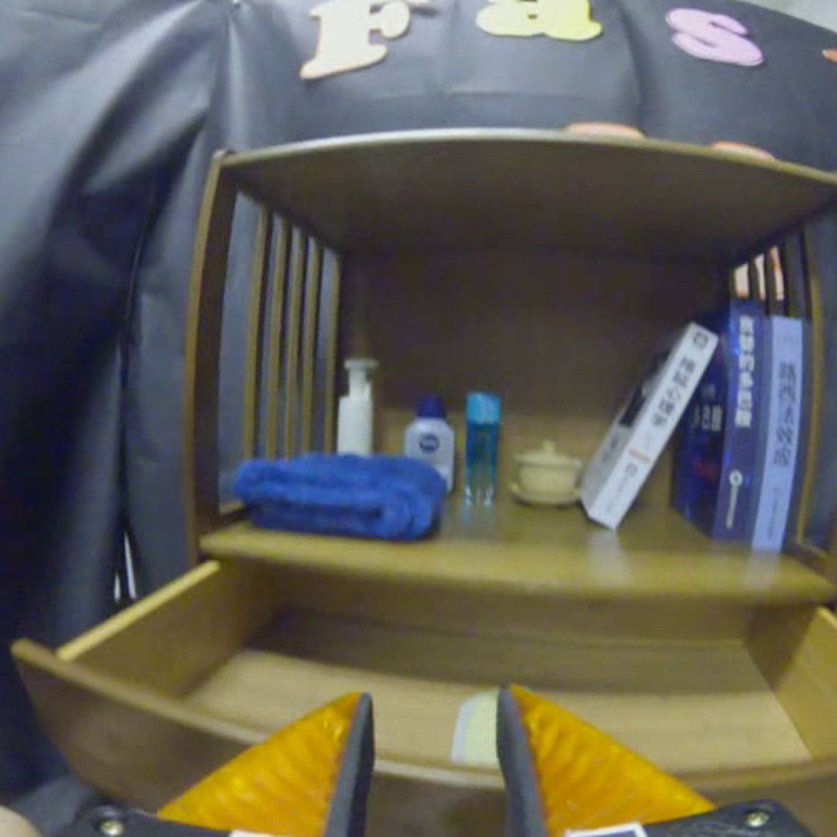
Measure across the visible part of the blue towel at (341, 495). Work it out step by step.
Physical size: about 17.9 cm
Edge pixels: (236, 491), (441, 500)
Size in the image = sqrt((441 - 236)^2 + (500 - 491)^2) = 205 px
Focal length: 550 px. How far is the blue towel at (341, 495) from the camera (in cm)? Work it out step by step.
Depth = focal length * physical size / size in the image = 550 * 17.9 / 205 = 48.0 cm
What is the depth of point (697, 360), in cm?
49.1
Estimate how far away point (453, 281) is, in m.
0.68
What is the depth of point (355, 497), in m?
0.45
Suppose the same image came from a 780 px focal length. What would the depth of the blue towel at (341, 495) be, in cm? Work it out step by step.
Depth = focal length * physical size / size in the image = 780 * 17.9 / 205 = 68.1 cm
